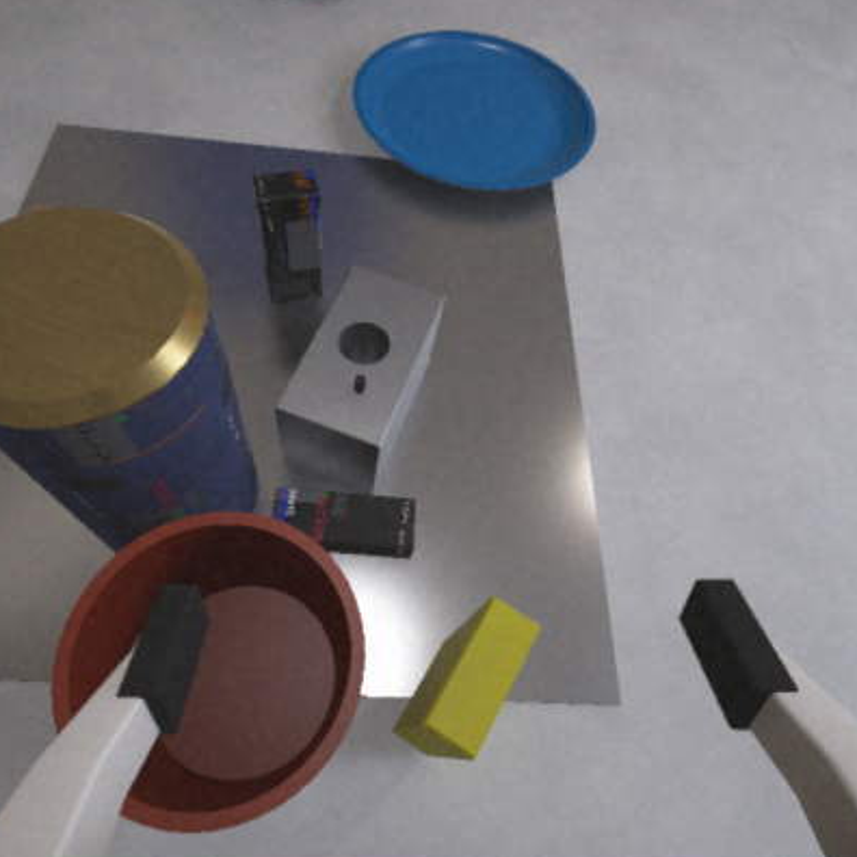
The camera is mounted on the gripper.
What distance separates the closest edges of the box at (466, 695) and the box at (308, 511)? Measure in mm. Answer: 35
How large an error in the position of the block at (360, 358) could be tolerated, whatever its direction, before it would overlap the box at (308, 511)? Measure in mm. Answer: 4
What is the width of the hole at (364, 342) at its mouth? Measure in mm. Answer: 21
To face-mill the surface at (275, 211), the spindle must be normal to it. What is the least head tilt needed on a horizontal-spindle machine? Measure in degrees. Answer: 2
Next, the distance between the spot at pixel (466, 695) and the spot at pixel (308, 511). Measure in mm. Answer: 107
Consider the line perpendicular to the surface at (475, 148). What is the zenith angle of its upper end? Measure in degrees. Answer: 0
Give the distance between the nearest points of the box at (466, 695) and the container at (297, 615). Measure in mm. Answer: 16
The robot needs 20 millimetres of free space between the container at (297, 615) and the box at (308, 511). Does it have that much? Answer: Nope.
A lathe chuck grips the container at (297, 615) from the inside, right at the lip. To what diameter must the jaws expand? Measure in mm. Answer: 75
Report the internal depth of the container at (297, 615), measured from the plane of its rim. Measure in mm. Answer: 59
